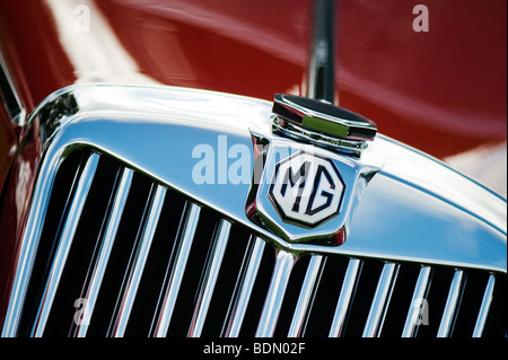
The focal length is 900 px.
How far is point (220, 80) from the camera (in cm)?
80.5
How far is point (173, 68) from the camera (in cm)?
80.3
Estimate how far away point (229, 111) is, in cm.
77.2
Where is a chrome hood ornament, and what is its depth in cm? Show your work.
Pixel: (313, 170)
Edges: (291, 242), (333, 105)
Apparent span = sqrt((333 - 291)**2 + (242 - 105)**2) = 143 px
Real span ~ 11.6 cm
Depth = focal length * real span / apparent span = 900 * 11.6 / 143 = 73.0 cm
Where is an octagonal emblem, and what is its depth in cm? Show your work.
Pixel: (306, 190)
Edges: (276, 168), (338, 211)
Apparent span = sqrt((338 - 276)**2 + (211 - 168)**2) = 75 px
Real span ~ 6.1 cm
Depth = focal length * real span / apparent span = 900 * 6.1 / 75 = 73.2 cm
